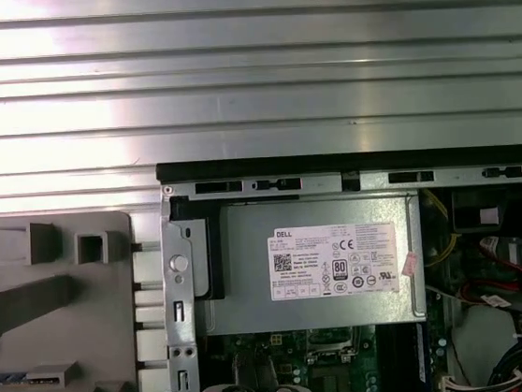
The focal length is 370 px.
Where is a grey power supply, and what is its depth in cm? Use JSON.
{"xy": [326, 264], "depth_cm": 22.2}
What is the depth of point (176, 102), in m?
0.384
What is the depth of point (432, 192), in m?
0.288
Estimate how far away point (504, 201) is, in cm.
22.8
